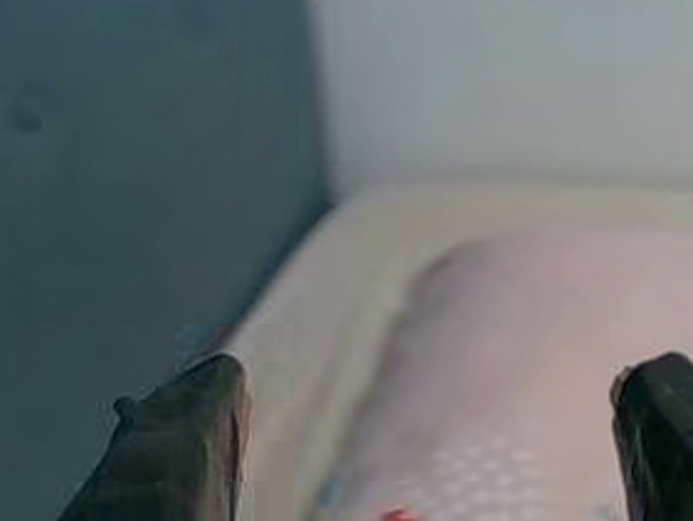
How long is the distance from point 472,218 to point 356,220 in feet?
0.36

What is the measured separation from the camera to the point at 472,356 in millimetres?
529

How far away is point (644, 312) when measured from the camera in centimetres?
52.9

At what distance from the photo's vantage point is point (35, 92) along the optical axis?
23.21 inches

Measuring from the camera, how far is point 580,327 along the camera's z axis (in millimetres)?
525

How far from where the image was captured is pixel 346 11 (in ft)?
3.14

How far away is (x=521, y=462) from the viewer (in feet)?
1.45

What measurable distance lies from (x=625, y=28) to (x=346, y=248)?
0.31 m

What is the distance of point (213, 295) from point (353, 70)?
290 mm

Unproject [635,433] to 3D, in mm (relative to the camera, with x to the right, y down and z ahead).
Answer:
(28, 17, 100)

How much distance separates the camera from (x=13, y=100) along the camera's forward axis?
1.876 feet

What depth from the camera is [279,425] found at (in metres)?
0.73

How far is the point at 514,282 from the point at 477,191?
395 millimetres

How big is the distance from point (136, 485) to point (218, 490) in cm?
1.1

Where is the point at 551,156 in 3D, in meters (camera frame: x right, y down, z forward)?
(0.193, -0.098, 0.957)

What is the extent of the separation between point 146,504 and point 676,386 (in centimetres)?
5.2

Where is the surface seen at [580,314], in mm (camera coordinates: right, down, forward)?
(124, 29, 535)

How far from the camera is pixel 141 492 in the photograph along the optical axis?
3.03 inches
